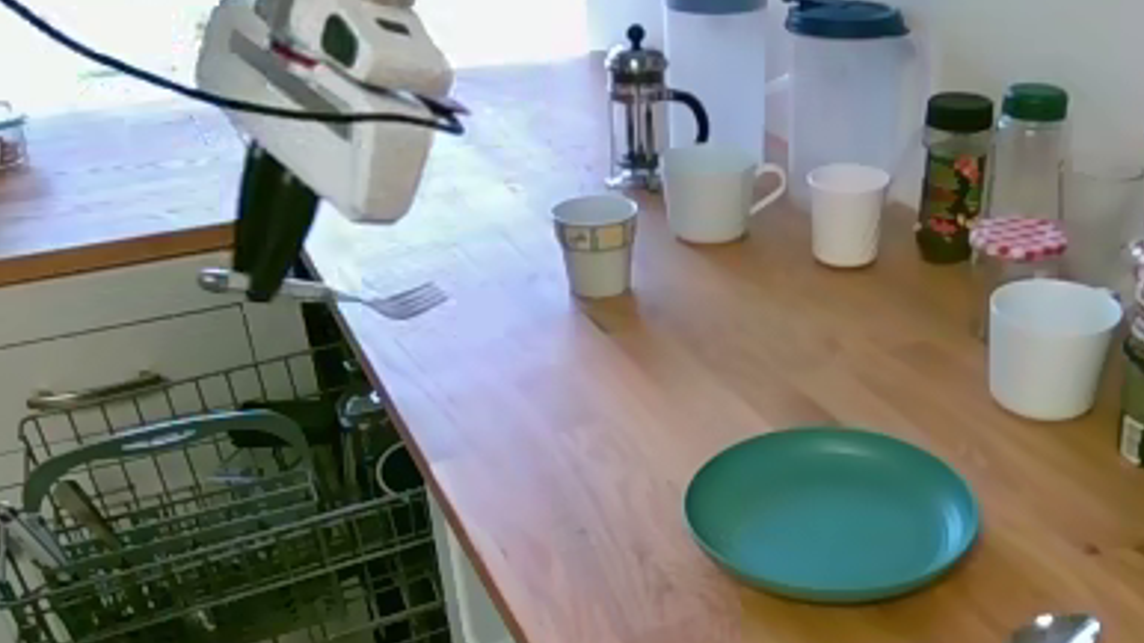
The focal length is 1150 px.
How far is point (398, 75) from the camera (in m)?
0.657
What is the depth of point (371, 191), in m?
0.674
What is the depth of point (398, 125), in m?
0.668
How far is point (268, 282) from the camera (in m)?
0.765
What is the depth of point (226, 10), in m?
0.733
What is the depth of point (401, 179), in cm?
68.5
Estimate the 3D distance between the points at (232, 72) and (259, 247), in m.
0.110
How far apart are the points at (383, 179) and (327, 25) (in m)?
0.088
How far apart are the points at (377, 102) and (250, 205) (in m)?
0.150
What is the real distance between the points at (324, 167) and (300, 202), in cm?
5.6
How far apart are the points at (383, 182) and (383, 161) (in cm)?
1.3
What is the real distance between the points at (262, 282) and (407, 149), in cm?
15.9
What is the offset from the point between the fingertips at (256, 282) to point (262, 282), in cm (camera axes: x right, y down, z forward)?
0.8, 0.2, -1.0
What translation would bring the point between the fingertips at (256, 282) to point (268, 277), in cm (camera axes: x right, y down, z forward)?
1.2, -0.2, -1.1
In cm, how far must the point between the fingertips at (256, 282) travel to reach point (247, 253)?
2.1
